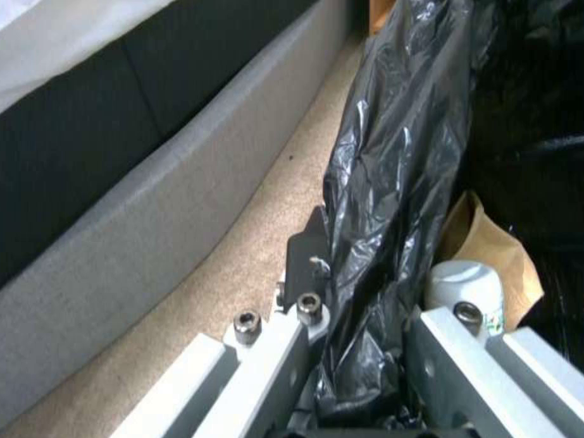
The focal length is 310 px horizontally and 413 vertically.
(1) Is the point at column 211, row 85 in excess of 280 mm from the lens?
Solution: Yes.
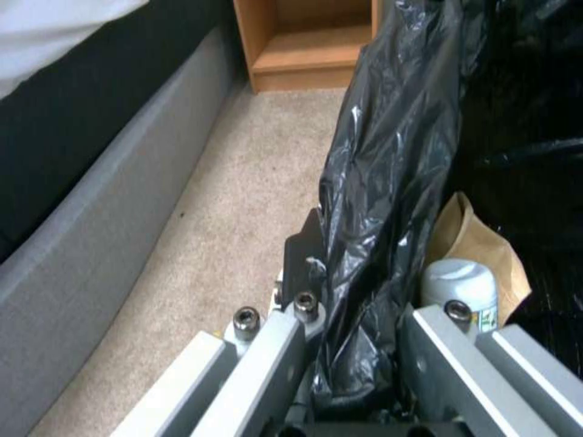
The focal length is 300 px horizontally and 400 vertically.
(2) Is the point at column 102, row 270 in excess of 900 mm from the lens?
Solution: No.
